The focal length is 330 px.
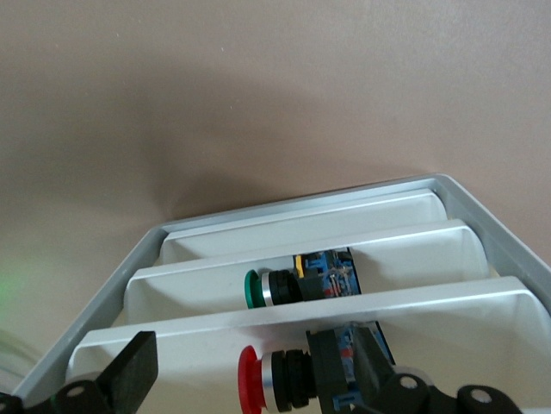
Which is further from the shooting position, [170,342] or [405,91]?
[405,91]

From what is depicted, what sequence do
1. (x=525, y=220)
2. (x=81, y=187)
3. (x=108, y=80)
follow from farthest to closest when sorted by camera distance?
(x=81, y=187)
(x=525, y=220)
(x=108, y=80)

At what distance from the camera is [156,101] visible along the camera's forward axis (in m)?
0.288

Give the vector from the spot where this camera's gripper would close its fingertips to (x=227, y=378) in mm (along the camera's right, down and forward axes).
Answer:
(-19, 37, 32)

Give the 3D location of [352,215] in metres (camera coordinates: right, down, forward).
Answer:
(0.064, 0.004, 0.288)

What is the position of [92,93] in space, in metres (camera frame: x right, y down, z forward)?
(-0.163, -0.103, 0.290)

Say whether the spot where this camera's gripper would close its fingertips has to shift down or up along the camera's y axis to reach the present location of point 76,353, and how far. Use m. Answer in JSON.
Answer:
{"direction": "down", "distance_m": 0.021}

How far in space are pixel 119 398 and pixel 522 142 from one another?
32.5 cm

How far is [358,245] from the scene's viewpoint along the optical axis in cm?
22.8

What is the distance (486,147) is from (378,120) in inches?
3.71

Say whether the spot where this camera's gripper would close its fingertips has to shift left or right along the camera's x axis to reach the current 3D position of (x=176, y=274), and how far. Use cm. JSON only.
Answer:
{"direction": "left", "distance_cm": 6.7}

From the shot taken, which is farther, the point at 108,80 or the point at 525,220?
the point at 525,220

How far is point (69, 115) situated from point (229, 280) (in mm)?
213

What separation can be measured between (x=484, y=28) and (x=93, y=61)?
0.307 meters

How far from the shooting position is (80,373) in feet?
0.629

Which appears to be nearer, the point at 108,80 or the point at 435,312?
the point at 435,312

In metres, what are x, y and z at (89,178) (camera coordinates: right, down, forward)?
(-0.188, -0.032, 0.329)

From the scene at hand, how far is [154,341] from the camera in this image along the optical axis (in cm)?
14.8

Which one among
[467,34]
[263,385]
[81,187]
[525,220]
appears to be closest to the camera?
[263,385]

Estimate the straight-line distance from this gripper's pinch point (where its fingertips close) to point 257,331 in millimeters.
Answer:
15

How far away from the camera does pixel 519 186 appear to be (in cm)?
29.0

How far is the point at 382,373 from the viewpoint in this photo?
0.114 metres

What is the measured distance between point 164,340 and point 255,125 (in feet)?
0.603

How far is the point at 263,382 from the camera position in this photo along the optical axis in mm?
159

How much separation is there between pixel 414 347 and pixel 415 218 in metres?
0.127

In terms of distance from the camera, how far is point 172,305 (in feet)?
0.856

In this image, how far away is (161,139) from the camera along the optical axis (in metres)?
0.303
